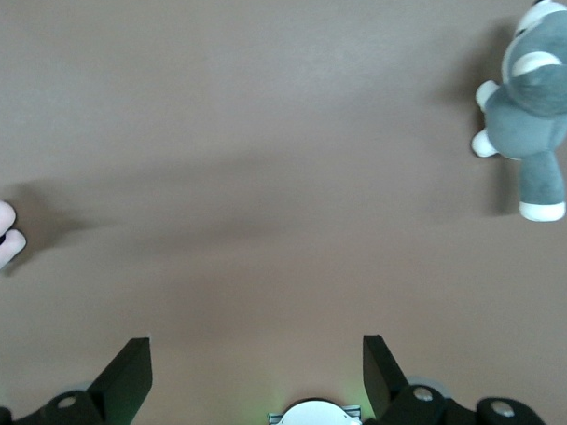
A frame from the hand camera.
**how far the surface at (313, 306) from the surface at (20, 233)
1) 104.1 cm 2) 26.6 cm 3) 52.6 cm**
3

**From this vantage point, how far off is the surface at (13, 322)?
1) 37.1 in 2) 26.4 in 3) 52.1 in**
2

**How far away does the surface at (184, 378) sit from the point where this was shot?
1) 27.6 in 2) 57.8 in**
1

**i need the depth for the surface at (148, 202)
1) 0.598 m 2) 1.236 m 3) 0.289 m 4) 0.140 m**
1

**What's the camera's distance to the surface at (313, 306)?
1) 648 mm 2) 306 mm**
1

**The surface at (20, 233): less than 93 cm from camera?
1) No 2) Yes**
2

